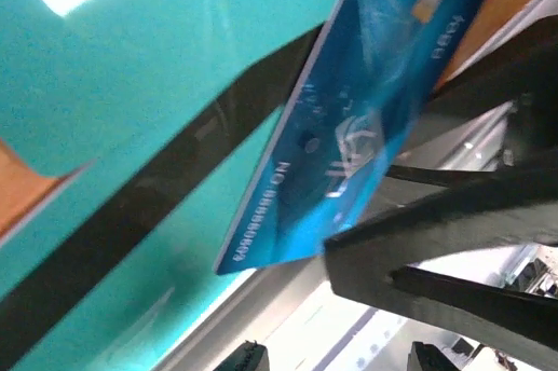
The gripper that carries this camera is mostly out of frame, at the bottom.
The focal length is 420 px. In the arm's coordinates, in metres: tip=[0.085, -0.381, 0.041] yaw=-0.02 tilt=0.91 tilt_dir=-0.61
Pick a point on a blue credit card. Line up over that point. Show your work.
Blue credit card: at (395, 29)
Spot straight below the gripper: (247, 279)
Offset right in the image ≈ 0.050 m
Offset up in the image ≈ 0.048 m
Image right, in the arm's axes = (cos(yaw), sin(yaw)) = (cos(-0.02), sin(-0.02)) = (1.000, -0.020)
Image up, in the arm's axes = (-sin(yaw), cos(yaw)) = (0.020, 1.000)
Move = offset right × image right + offset up × image up = 0.050 × (1.000, -0.020) + 0.048 × (0.020, 1.000) = (0.051, 0.047) m
New position = tip + move = (0.085, -0.381) + (0.051, 0.047) = (0.136, -0.334) m
Distance to move = √(0.051² + 0.047²) = 0.069 m
Lined up to begin with (within 0.02 m)? 0.069 ≥ 0.02, so no
